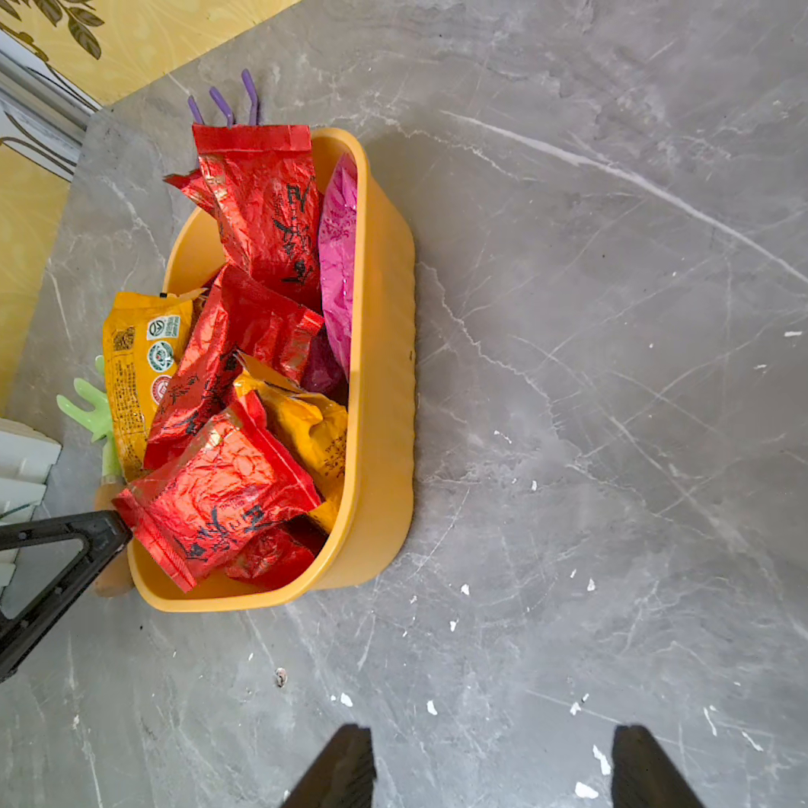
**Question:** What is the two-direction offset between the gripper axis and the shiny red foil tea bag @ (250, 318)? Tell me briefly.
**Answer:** Go 11.5 cm to the left and 3.3 cm up.

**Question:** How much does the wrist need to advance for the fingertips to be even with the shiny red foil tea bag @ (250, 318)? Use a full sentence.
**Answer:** To be level with the shiny red foil tea bag @ (250, 318), the gripper must still advance 19.2 cm.

